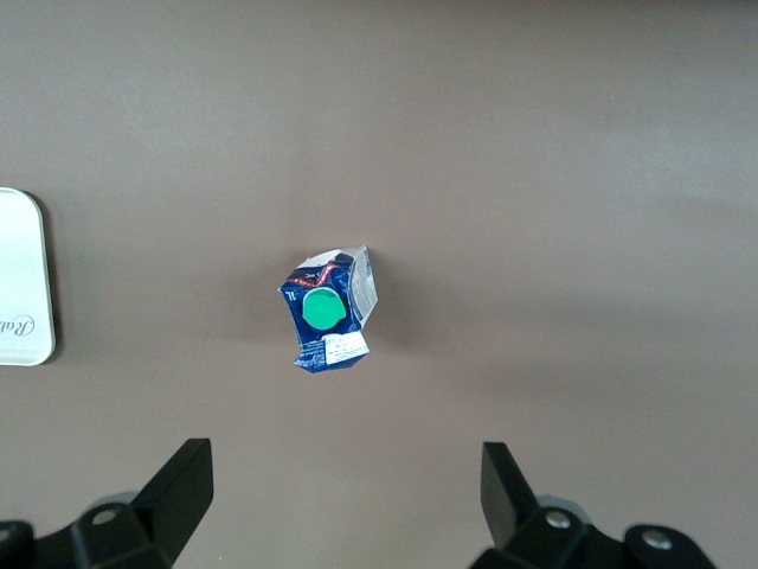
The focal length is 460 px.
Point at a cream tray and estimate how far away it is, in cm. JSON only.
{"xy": [21, 279], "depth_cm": 55.6}
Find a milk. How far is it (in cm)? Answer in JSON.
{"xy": [329, 311], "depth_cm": 36.6}
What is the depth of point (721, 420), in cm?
58.9
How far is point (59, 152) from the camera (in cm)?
53.2
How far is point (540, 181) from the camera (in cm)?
53.1
